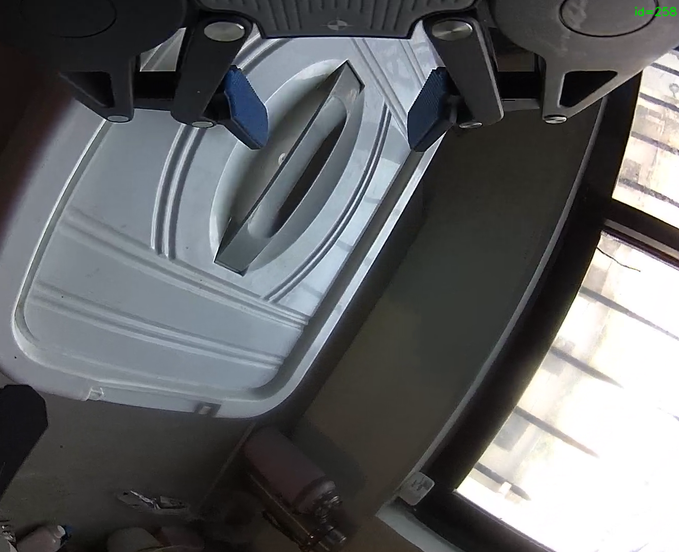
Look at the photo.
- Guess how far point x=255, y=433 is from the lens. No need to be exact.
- ~653 mm
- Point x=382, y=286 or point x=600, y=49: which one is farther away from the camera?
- point x=382, y=286
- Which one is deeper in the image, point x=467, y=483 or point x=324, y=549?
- point x=467, y=483
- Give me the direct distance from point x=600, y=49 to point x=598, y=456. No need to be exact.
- ~840 mm
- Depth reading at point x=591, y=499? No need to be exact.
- ~566 mm
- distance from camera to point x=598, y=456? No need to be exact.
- ~596 mm
